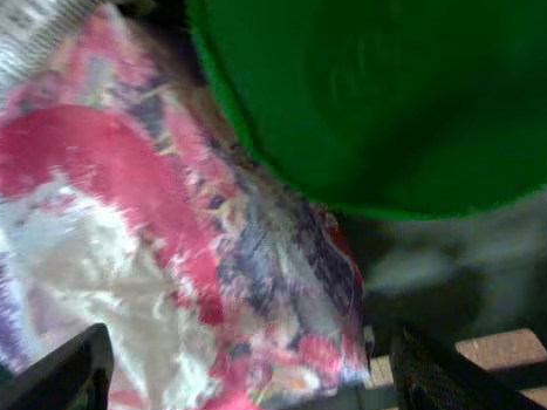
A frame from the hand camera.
From where the picture was taken, point (251, 38) is about 0.061 m away.
The range from the camera to the crinkly packet seen at (171, 231) is 0.097 m.
From the viewpoint of this photo, point (7, 49) is 0.100 m away.
